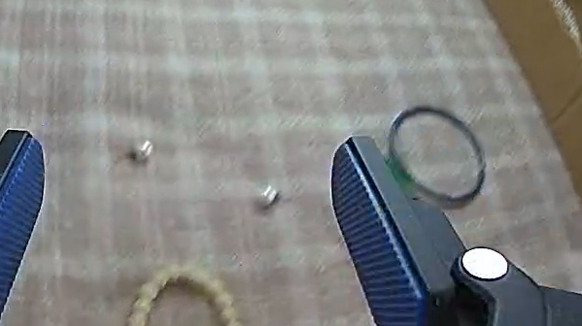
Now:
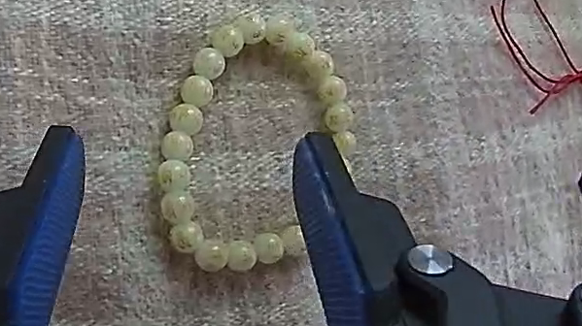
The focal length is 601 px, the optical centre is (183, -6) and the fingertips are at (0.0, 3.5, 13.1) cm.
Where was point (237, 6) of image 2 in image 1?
[164, 259]
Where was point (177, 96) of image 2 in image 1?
[131, 310]
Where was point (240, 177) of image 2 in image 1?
out of view
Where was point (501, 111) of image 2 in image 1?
[351, 302]
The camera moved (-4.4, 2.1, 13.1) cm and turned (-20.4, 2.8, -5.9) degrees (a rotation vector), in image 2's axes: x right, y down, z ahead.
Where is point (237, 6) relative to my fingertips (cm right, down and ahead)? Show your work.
Match in image 1: (164, 259)
Lens distortion: large, but it has little effect on this depth
With the camera's turn undone = (164, 259) rotated by (20.4, -2.8, 5.9) degrees = (123, 26)
Shift in x = 123 - 237 = -114 px
Pixels from centre = 123 - 183 = -60 px
Depth = (focal length × move right - pixels from centre × move ahead) / shift = (601 × (-4.4) - (-60) × 13.1) / (-114) = (-2644.4 - (-786)) / (-114) = -1858.4 / (-114) = 16.3 cm
Right of the camera = (x - centre x) × depth / focal length = (237 - 183) × 16.3 / 601 = 1.5 cm
Down from the camera = (y - centre y) × depth / focal length = (6 - (-6)) × 16.3 / 601 = 0.3 cm
Offset = (right, down, depth) - fingertips = (1.5, 0.3, 16.3) - (0.0, 3.5, 13.1) = (1.5, -3.2, 3.2) cm
Between the fingers? no
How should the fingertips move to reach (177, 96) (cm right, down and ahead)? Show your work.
Match in image 1: (131, 310)
Lens distortion: too large to triangulate
Depth ≈ 14.3 cm
Right of the camera = (x - centre x) × depth / focal length = (177 - 183) × 14.3 / 601 = -0.1 cm
Down from the camera = (y - centre y) × depth / focal length = (96 - (-6)) × 14.3 / 601 = 2.4 cm
Offset = (right, down, depth) - fingertips = (-0.1, 2.4, 14.3) - (0.0, 3.5, 13.1) = (-0.1, -1.1, 1.2) cm
Between the fingers? maybe
